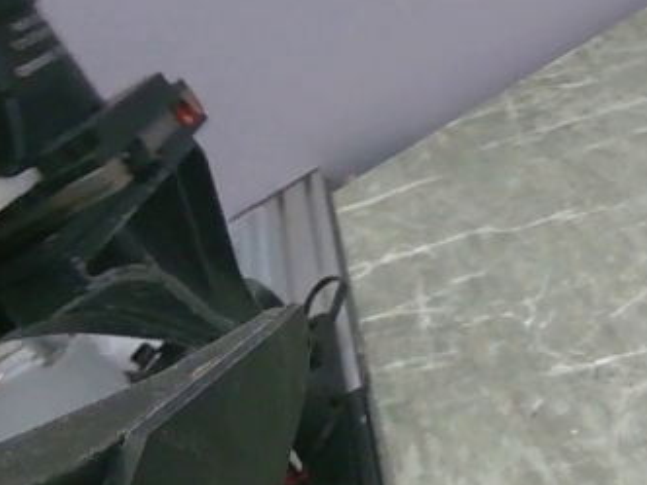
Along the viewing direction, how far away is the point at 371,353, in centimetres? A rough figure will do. I'd say 62 cm.
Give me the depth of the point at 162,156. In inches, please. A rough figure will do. The camera is 10 in from the point at 162,156.
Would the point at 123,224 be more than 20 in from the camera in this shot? No
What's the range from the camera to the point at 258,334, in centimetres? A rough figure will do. The depth is 13 cm.
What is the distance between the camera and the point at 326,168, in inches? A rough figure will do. 32 in.
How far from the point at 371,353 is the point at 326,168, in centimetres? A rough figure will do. It comes to 25 cm.
